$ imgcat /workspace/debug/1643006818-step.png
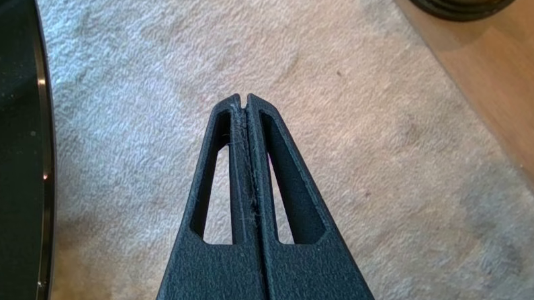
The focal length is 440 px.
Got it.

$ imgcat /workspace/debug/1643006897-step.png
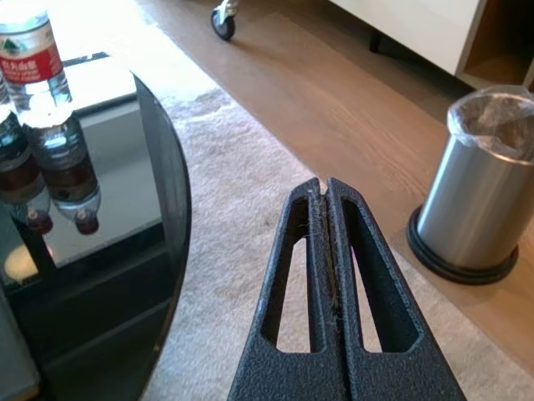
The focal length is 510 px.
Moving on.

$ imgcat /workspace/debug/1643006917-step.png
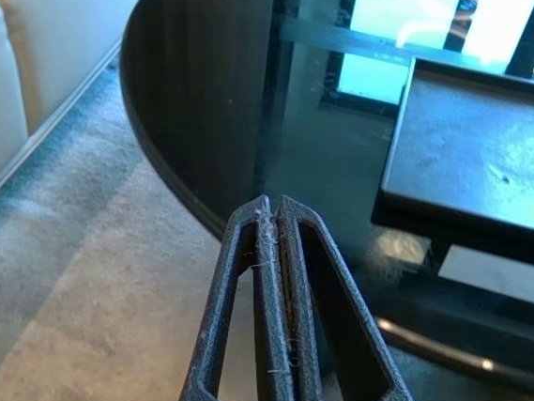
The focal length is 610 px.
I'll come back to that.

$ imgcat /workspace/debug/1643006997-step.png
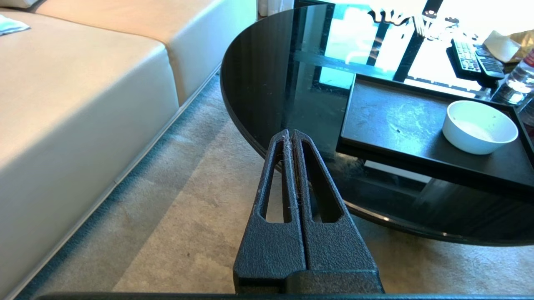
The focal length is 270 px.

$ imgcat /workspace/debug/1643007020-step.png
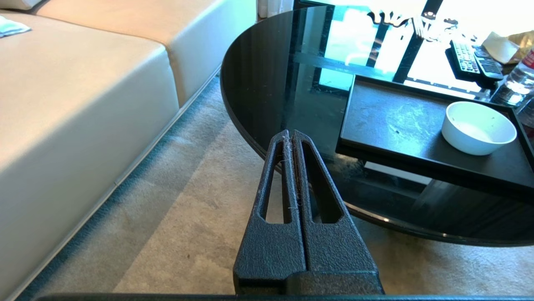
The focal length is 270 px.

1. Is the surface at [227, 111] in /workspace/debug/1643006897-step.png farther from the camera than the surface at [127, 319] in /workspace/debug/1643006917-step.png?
yep
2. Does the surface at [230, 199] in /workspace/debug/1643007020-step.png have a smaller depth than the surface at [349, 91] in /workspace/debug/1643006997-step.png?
nope
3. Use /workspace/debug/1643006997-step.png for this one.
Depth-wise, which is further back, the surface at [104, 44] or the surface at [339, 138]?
the surface at [104, 44]
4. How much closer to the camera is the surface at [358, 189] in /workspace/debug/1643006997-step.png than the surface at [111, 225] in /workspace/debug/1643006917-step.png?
67.7cm
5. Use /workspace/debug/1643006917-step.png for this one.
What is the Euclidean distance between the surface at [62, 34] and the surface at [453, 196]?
about 77.9cm
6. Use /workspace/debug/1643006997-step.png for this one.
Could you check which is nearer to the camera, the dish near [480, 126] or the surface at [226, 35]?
the dish near [480, 126]
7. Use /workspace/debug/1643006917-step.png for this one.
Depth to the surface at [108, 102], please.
about 141.0cm
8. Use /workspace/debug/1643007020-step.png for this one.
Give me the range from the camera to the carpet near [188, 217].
about 89.6cm
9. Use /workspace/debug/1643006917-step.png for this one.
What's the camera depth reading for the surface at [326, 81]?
about 69.8cm
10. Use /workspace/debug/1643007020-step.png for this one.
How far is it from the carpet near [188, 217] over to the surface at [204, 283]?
about 22.7cm
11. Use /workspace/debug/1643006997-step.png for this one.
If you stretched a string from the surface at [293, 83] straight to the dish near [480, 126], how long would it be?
about 40.3cm
